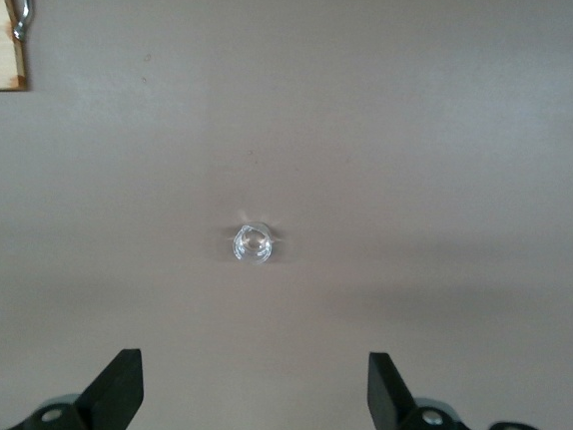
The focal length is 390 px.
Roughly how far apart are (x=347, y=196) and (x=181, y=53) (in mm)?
290

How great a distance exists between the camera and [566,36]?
0.502m

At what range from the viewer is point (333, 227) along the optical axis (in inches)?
21.30

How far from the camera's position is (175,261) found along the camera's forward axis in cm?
54.7

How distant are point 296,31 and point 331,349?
44.6 centimetres

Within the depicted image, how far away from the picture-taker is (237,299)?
0.557 metres

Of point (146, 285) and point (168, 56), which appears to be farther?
point (146, 285)

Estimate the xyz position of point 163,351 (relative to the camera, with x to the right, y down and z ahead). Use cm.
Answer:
(-18.4, 20.4, 57.0)

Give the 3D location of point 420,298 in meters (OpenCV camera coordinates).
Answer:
(0.195, 0.122, 0.559)

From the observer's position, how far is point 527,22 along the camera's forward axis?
0.499 meters

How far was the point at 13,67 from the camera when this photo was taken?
0.486 meters

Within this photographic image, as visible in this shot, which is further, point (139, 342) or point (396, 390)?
point (139, 342)

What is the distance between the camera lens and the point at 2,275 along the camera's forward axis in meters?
0.549

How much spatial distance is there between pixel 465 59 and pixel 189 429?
0.668 m

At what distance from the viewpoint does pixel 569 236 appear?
0.546m

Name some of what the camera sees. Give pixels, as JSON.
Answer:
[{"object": "small clear round glass", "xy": [254, 242]}]

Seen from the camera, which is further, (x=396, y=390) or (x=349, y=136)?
(x=349, y=136)

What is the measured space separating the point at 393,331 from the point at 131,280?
39.0cm
